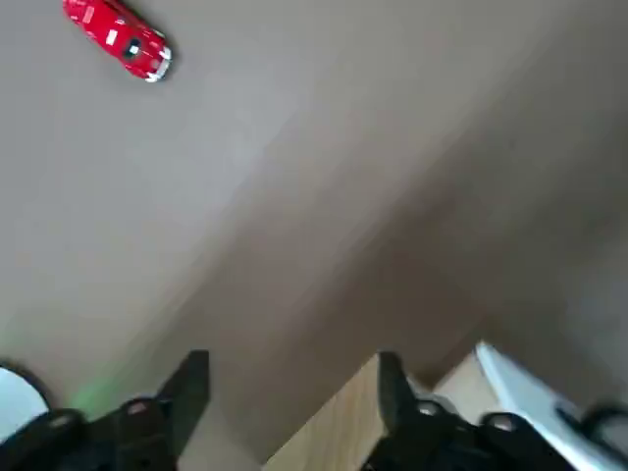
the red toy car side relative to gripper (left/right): left
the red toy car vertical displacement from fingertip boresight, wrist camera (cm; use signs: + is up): +22.4
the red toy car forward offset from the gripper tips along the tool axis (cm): 21.3
